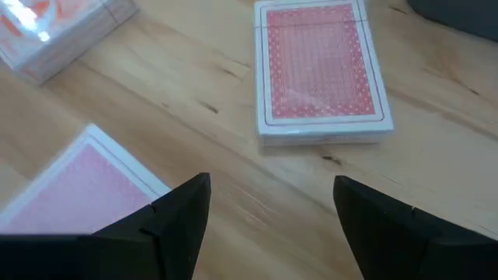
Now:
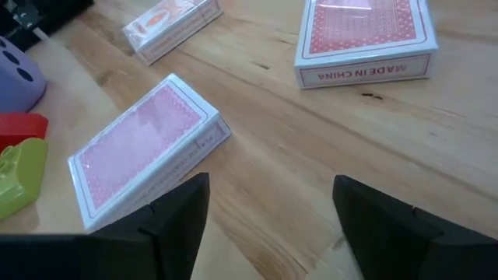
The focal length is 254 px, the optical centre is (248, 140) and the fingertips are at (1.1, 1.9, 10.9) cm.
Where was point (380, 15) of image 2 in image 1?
[340, 80]
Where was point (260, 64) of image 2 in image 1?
[206, 104]
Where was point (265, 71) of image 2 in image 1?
[215, 116]
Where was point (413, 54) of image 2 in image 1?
[372, 132]
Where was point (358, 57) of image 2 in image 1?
[324, 131]
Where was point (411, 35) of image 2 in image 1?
[370, 109]
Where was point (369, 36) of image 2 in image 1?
[332, 104]
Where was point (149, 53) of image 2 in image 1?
[35, 69]
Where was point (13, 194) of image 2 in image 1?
out of view
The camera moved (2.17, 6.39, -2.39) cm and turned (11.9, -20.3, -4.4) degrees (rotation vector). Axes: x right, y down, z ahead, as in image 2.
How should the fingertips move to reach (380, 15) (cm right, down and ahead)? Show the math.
Match in image 1: (340, 80)
Lens distortion: small
Without the rotation = (340, 80) rotated by (-11.9, 20.3, 4.4) degrees = (462, 140)
Disparity in y = 140 - 15 = 125 px
Pixels from centre = 140 - 140 = 0 px
Depth = (focal length · move down - pixels from centre · move ahead) / disparity = (254 · 6.39 - 0 · (-2.39)) / 125 = (1623.06 - 0) / 125 = 1623.06 / 125 = 13.0 cm
Right of the camera ≈ 6.9 cm
Down from the camera ≈ -6.5 cm
Offset = (right, down, depth) - fingertips = (6.9, -6.5, 13.0) - (1.1, 1.9, 10.9) = (5.8, -8.4, 2.1) cm
Between the fingers? no
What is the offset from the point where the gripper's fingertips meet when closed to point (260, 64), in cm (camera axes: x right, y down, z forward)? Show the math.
Match in image 1: (206, 104)
Lens distortion: small
Without the rotation = (206, 104) rotated by (-11.9, 20.3, 4.4) degrees = (298, 158)
Disparity in y = 158 - 64 = 94 px
Pixels from centre = 158 - 140 = 18 px
Depth = (focal length · move down - pixels from centre · move ahead) / disparity = (254 · 6.39 - 18 · (-2.39)) / 94 = (1623.06 - (-43.02)) / 94 = 1666.08 / 94 = 17.7 cm
Right of the camera = (x - centre x) · depth / focal length = (260 - 248) · 17.7 / 254 = 0.8 cm
Down from the camera = (y - centre y) · depth / focal length = (64 - 140) · 17.7 / 254 = -5.3 cm
Offset = (right, down, depth) - fingertips = (0.8, -5.3, 17.7) - (1.1, 1.9, 10.9) = (-0.3, -7.2, 6.8) cm
Between the fingers? no
